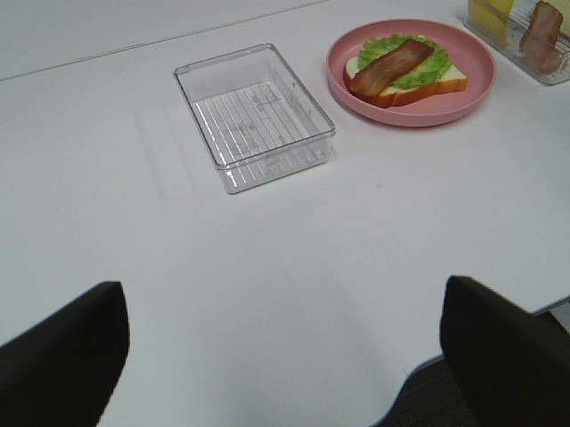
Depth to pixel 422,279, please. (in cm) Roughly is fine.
40 cm
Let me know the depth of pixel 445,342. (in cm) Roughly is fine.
12 cm
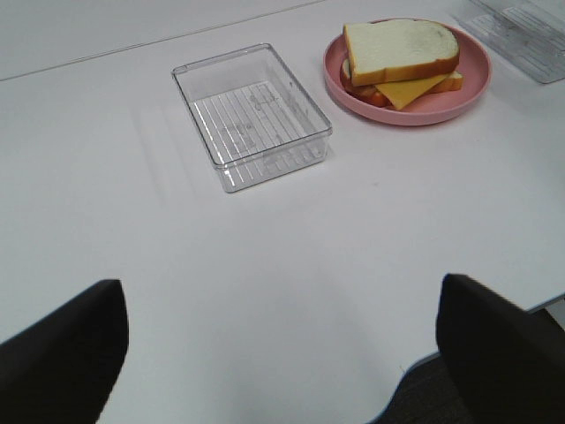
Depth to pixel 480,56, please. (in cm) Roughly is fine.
56 cm
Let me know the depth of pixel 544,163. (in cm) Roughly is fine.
48 cm
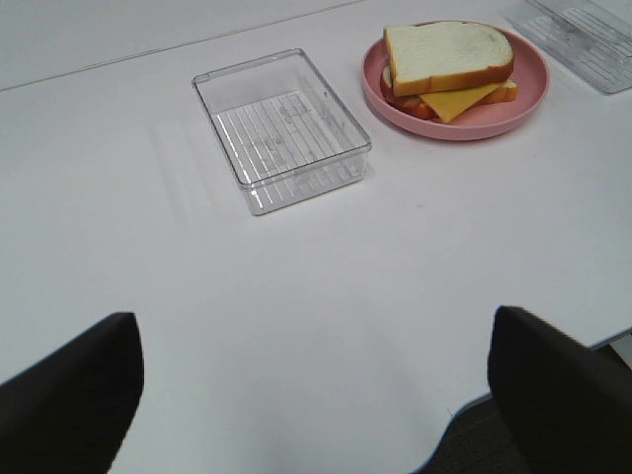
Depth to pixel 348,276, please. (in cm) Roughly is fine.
42 cm
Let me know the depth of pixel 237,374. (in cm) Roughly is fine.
37 cm
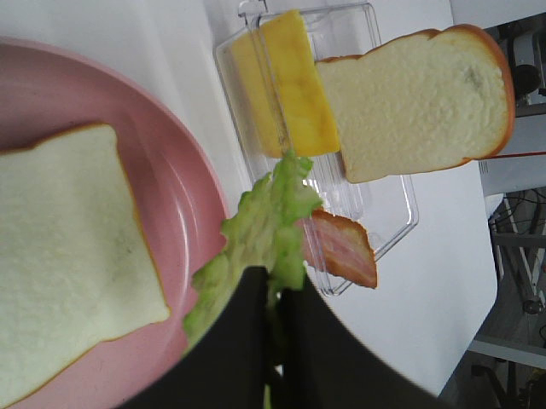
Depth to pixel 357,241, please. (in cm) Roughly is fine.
24 cm
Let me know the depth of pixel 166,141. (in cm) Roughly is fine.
23 cm
